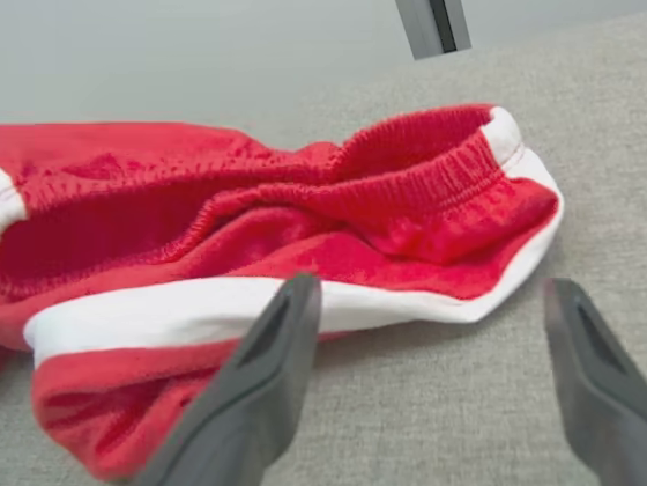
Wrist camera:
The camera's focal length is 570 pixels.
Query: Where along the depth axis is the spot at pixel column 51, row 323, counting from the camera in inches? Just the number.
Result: 7.1
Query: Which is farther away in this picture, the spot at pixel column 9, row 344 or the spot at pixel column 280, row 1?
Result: spot at pixel column 280, row 1
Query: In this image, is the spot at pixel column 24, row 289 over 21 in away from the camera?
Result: no
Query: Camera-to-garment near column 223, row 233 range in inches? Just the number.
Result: 7.9
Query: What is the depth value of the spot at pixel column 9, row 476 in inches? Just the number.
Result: 8.1
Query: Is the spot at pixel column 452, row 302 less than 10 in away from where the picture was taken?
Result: yes
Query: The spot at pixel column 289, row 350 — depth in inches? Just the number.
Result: 3.6
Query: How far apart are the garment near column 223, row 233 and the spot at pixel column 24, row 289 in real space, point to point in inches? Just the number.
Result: 2.7
